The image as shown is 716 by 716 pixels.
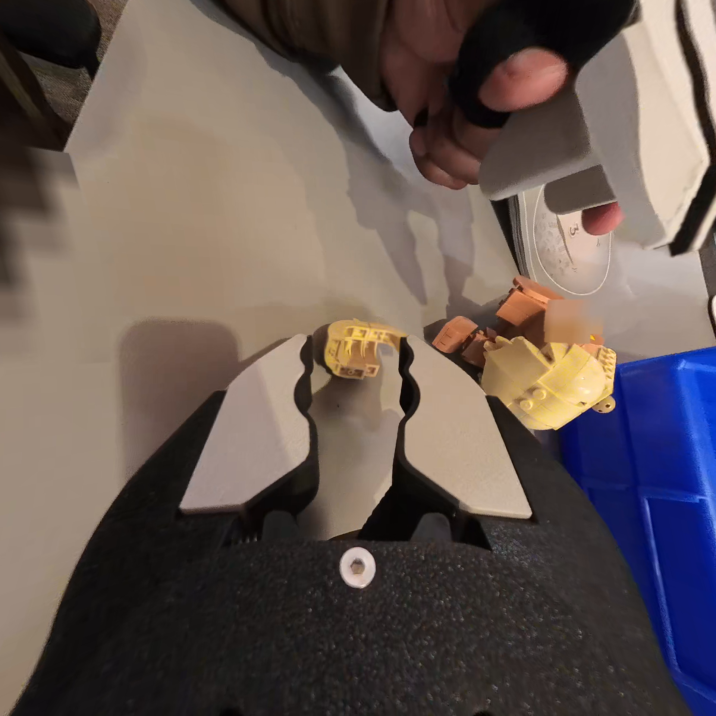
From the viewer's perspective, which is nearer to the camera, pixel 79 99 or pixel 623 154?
pixel 623 154

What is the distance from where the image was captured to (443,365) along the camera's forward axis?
0.11 meters

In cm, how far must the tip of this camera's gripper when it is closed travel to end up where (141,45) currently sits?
20.2

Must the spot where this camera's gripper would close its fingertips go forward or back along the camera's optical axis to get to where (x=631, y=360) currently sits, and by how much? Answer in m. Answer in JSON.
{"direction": "forward", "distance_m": 0.116}

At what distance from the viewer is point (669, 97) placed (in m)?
0.08

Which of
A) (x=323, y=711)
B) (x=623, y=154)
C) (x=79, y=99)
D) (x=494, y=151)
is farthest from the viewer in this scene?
(x=79, y=99)

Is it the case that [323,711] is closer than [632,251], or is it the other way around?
[323,711]

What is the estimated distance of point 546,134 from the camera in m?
0.10

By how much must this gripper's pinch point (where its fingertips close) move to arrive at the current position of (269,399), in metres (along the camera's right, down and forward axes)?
(-0.026, 0.021, -0.055)

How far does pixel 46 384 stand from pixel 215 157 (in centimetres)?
13.8

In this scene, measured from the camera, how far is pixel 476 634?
0.04 m

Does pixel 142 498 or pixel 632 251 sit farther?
pixel 632 251

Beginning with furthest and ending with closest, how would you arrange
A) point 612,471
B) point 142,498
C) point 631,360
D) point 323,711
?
point 631,360 > point 612,471 > point 142,498 > point 323,711

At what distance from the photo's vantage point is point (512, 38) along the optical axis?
0.10 metres

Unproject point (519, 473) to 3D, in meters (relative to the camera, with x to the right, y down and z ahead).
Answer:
(0.038, 0.027, 0.070)

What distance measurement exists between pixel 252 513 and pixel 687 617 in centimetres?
19.7

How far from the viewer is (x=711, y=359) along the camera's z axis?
0.14 m

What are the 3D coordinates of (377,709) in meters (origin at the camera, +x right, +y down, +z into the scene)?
(0.002, 0.043, 0.037)

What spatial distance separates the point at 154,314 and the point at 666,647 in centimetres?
27.7

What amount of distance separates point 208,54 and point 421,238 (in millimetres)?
167

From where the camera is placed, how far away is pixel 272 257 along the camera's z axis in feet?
0.54

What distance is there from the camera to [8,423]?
0.371 ft

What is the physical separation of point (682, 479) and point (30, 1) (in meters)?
0.53

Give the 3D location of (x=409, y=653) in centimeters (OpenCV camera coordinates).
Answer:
(0.7, 4.1, 4.1)

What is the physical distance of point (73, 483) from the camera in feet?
0.38

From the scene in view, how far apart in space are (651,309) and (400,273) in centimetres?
27.4

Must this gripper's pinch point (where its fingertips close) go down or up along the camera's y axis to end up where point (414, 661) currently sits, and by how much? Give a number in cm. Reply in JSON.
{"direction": "down", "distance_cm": 5.0}
